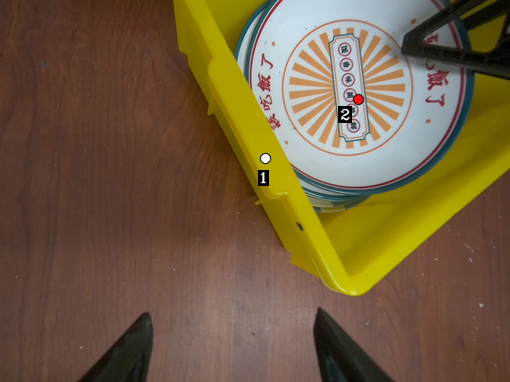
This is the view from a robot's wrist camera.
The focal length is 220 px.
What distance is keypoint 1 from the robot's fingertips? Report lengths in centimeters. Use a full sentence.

The separation between the fingertips and keypoint 1 measures 8.6 cm.

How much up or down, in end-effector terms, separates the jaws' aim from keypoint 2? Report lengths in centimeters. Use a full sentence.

The TCP, moving up or down in the tool frame to center on keypoint 2, needs to go 7.6 cm up.

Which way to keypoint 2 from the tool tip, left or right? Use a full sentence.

Horizontally, keypoint 2 is offset from the gripper to the right.

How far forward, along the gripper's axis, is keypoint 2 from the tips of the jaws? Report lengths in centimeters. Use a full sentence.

The remaining forward travel before the fingers are even with keypoint 2 is 16.0 cm.

